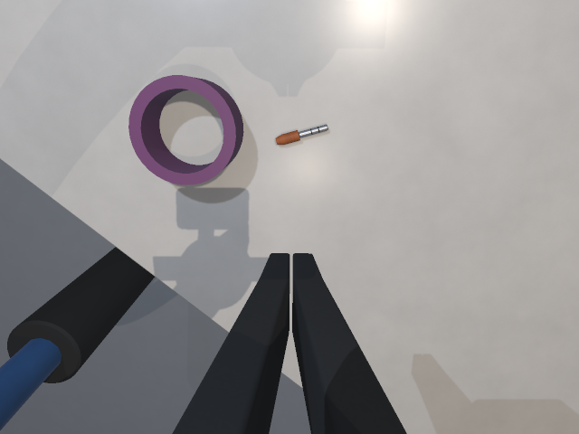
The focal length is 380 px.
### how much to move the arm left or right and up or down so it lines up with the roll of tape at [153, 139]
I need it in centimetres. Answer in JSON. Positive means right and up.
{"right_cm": -13.6, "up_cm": 2.2}

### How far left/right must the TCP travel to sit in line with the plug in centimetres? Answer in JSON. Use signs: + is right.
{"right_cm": 0.6}

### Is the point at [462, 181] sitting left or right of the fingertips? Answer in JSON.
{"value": "right"}

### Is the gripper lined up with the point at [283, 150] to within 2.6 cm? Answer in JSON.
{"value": true}

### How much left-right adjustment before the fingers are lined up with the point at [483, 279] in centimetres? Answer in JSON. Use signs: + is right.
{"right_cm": 21.8}

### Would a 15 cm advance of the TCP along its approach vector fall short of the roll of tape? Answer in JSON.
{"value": true}

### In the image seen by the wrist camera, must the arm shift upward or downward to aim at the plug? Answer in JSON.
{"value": "up"}

